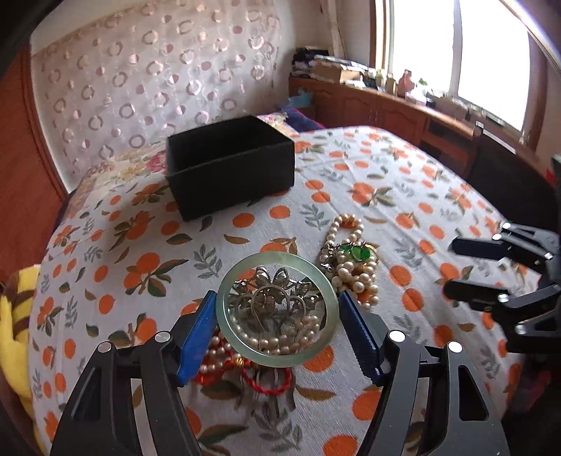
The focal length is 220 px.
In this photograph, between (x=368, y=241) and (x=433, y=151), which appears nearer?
(x=368, y=241)

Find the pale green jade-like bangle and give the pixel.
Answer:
(277, 309)

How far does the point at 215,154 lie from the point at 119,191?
166mm

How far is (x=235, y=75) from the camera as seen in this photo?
1558mm

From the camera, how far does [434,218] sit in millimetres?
206

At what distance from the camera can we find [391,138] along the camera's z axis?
36.6cm

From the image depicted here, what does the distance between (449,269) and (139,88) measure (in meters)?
2.163

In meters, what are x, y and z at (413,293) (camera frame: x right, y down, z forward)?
(0.108, 0.044, 0.147)

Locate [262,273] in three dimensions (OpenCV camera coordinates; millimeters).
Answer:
(-12, 22, 138)

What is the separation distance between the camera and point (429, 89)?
3.351 feet

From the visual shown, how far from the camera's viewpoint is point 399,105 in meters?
1.017

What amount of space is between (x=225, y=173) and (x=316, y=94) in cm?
191.5

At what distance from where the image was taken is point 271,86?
177.3cm

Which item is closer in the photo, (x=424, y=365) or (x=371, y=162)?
(x=424, y=365)

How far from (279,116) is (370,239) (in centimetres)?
135.1

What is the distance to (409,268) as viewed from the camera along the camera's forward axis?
163 millimetres

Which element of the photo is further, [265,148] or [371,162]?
[371,162]

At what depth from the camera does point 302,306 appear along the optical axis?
0.440 feet
